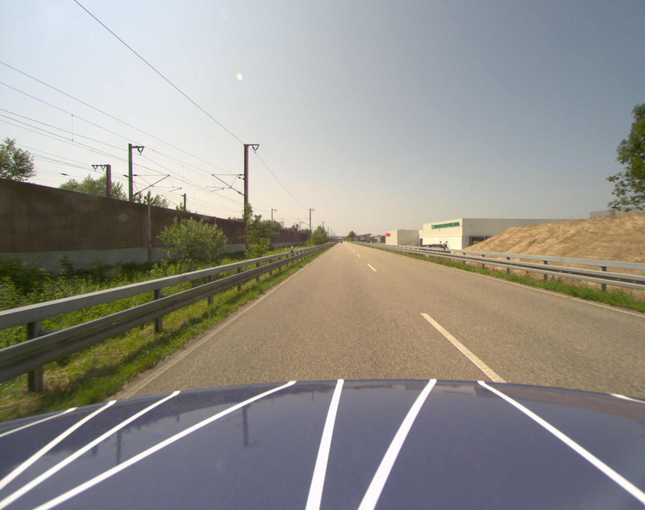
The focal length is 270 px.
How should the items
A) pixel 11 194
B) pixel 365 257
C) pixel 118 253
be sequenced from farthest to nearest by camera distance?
pixel 365 257
pixel 118 253
pixel 11 194

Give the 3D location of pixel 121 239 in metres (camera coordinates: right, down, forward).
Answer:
(-9.12, -0.74, 13.20)

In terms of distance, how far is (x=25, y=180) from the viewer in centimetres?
3703

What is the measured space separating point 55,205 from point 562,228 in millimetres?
21710

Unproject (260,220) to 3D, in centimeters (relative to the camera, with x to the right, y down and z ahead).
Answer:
(-511, -297, 2343)

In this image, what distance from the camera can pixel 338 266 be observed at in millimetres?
17678

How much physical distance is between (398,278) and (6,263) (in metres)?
12.9

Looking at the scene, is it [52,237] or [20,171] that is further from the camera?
[20,171]

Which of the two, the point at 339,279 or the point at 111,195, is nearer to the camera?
the point at 339,279

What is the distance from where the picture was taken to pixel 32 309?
6557 millimetres

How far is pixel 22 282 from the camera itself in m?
8.25

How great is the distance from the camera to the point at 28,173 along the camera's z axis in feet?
120

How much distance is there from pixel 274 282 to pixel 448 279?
6840 mm

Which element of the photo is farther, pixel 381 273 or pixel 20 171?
pixel 20 171

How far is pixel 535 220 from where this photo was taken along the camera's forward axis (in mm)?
61155

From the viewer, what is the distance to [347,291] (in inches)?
354

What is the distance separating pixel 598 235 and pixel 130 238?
20.9m

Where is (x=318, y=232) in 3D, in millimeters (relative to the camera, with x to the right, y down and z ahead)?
(-726, -6024, 74036)

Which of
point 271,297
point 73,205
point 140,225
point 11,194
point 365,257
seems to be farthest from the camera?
point 365,257

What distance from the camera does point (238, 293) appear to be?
9196 millimetres

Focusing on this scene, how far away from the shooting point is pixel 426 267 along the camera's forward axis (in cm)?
1544

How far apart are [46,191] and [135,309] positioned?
627 cm

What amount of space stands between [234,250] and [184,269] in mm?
13271
